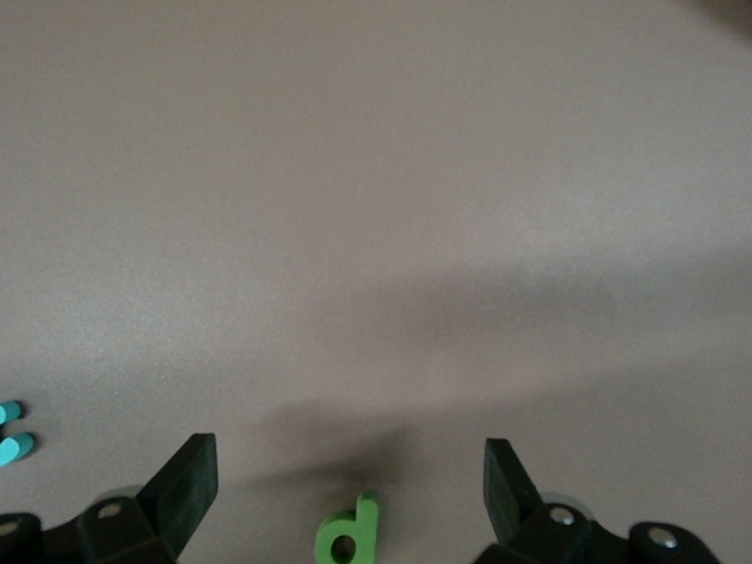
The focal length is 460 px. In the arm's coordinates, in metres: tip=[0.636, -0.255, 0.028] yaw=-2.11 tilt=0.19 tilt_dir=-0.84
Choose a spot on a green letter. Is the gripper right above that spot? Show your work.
Green letter: at (349, 536)
Going straight down, the gripper lands at: (352, 439)
Error right in the picture ≈ -0.002 m
Error up in the picture ≈ -0.041 m
Picture right, in the arm's axes = (cos(yaw), sin(yaw)) = (cos(-2.11), sin(-2.11)) = (-0.513, -0.858)
Picture up, in the arm's axes = (-sin(yaw), cos(yaw)) = (0.858, -0.513)
Move = error right × picture right + error up × picture up = -0.002 × (-0.513, -0.858) + (-0.041) × (0.858, -0.513) = (-0.034, 0.023) m
New position = tip + move = (0.636, -0.255) + (-0.034, 0.023) = (0.602, -0.232) m
Length of the move = √((-0.034)² + 0.023²) = 0.041 m
Lined up (within 0.02 m)? 0.041 ≥ 0.02, so no
